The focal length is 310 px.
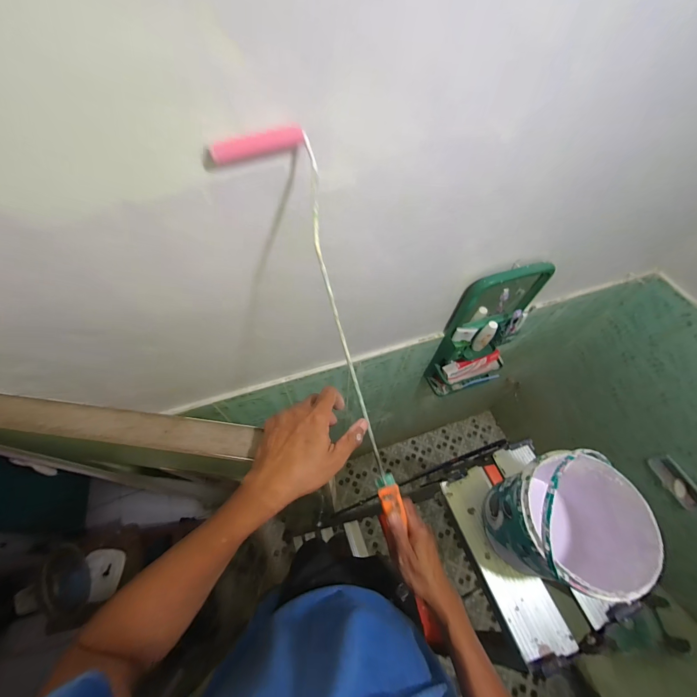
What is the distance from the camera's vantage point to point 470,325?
1.004 m

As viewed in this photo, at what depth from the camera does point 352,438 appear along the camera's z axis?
334 mm

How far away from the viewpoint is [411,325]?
926 millimetres

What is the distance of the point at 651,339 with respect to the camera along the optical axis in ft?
4.442

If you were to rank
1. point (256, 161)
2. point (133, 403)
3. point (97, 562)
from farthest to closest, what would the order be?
point (97, 562) > point (133, 403) > point (256, 161)

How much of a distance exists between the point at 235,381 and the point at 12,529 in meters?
1.971

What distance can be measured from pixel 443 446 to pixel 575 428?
36.38 inches

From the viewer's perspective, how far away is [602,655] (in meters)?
1.431

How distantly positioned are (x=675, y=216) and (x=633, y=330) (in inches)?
19.09

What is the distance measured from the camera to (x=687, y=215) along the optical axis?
1250 millimetres

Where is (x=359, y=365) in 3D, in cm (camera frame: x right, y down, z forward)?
(3.5, 5.2, 97.8)

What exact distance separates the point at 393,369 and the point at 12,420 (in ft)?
3.079

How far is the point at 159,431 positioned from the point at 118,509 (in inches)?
97.45

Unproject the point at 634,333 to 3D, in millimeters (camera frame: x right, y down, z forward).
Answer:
(1298, -67, 1407)

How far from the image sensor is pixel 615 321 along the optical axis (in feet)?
4.792

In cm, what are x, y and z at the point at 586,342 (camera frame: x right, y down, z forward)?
(124.0, -3.3, 160.9)

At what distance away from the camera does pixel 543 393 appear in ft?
6.209

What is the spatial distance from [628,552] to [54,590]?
162.8cm

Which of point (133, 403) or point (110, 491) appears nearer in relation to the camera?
point (133, 403)

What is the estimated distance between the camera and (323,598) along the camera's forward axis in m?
0.440

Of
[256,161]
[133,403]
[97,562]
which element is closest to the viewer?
[256,161]

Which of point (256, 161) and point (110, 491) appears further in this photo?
point (110, 491)

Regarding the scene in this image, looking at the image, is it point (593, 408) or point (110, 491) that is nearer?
point (593, 408)
